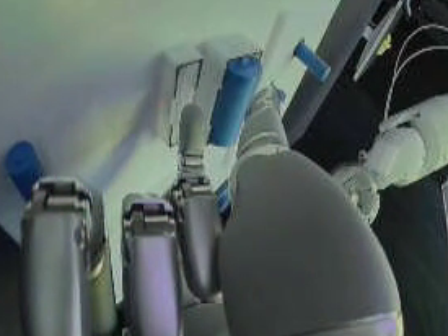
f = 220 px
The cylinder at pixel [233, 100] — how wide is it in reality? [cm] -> 2.1cm
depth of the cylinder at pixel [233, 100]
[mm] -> 145mm
